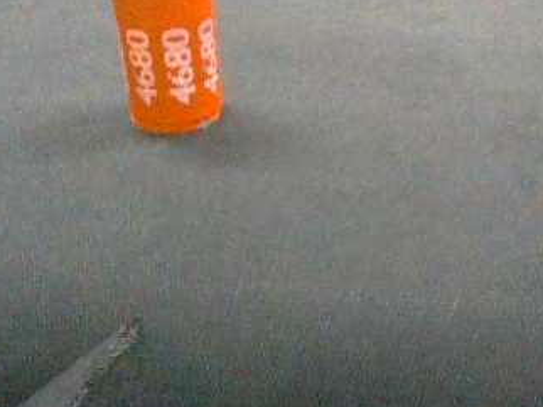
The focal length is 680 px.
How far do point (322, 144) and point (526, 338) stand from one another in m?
0.137

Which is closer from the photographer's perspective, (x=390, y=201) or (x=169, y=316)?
(x=169, y=316)

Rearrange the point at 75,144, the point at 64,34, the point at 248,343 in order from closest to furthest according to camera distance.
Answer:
1. the point at 248,343
2. the point at 75,144
3. the point at 64,34

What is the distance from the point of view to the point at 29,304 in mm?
239

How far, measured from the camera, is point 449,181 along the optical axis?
284mm

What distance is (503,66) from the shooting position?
1.308ft

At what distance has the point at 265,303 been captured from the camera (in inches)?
9.10

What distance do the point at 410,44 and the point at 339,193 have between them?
0.645 feet

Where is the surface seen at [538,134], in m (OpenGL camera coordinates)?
(0.130, 0.034, -0.319)

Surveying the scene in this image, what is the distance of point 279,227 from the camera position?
26.2 centimetres

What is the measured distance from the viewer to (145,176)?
297 mm

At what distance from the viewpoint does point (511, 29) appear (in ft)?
1.523

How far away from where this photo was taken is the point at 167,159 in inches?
12.20

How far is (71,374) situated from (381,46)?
376mm

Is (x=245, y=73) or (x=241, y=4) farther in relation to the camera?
(x=241, y=4)

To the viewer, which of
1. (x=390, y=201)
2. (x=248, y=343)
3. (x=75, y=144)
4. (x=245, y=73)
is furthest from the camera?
(x=245, y=73)

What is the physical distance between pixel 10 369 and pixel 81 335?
24 mm

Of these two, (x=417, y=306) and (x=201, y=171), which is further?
(x=201, y=171)

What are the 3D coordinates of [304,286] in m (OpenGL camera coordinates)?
(0.012, -0.029, -0.236)

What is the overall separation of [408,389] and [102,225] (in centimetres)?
13.2

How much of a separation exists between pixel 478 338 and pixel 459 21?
0.325 meters

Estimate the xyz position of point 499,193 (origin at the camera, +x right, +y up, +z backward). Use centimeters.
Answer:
(9.5, 0.4, -27.4)

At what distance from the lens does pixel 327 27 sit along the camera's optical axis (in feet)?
1.539
